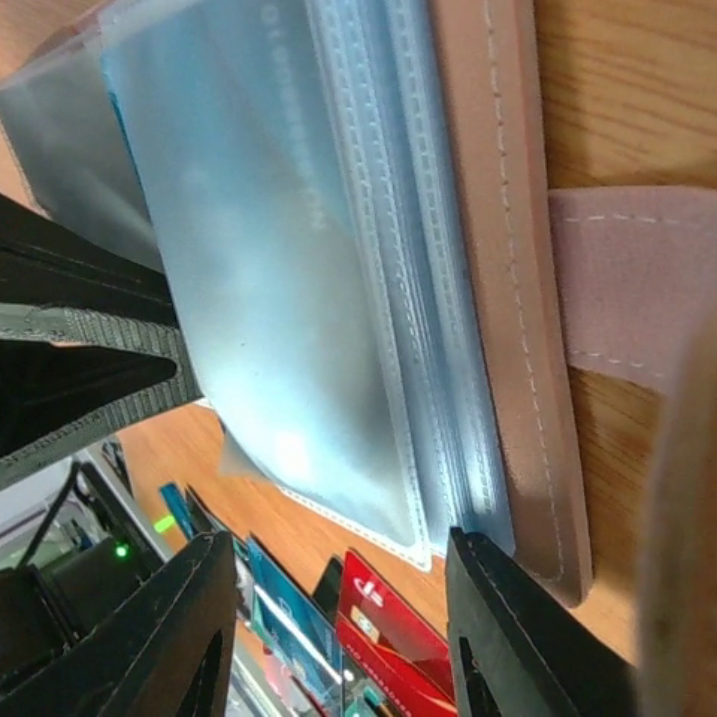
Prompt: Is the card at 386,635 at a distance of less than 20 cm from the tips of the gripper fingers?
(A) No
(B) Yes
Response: (B) Yes

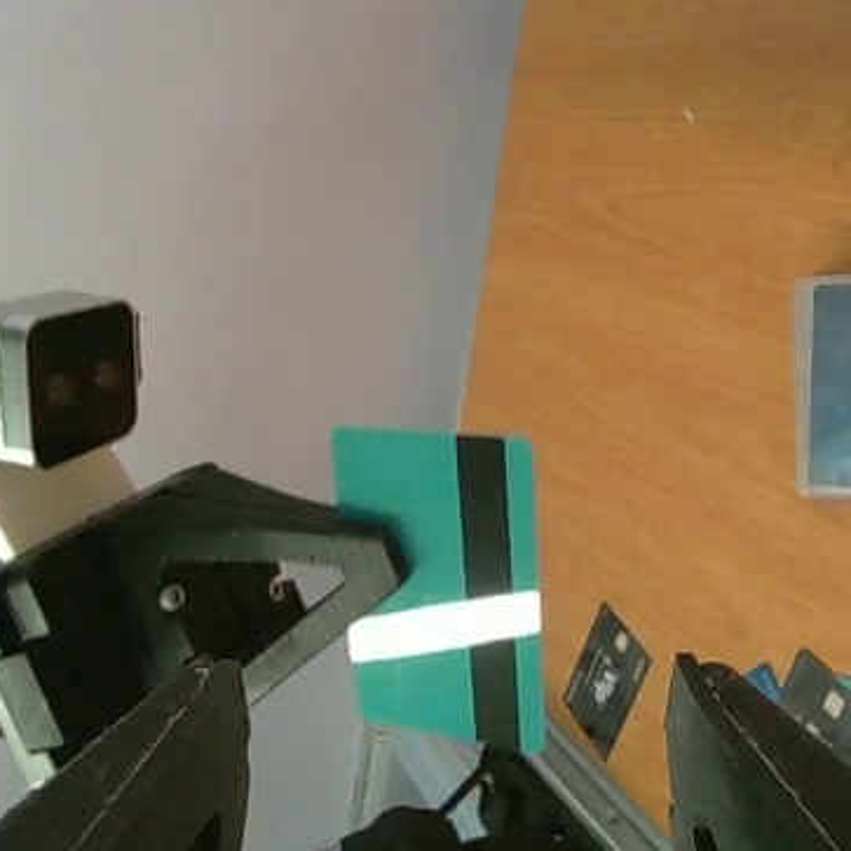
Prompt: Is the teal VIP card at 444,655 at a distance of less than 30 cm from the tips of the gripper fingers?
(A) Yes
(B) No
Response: (A) Yes

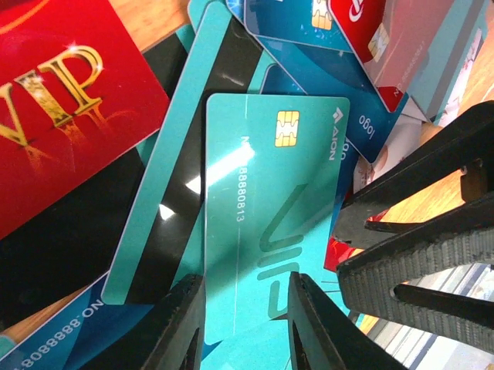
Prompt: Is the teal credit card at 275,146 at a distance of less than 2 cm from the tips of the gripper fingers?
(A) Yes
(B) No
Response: (B) No

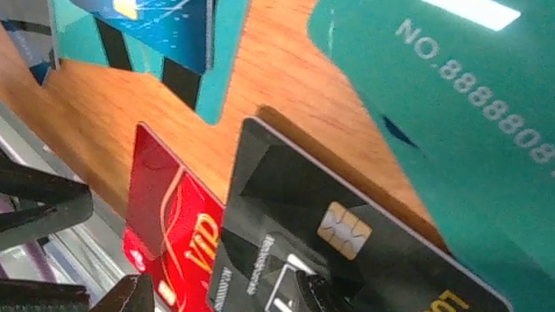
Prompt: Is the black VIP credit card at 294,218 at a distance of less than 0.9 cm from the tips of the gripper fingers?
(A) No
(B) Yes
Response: (A) No

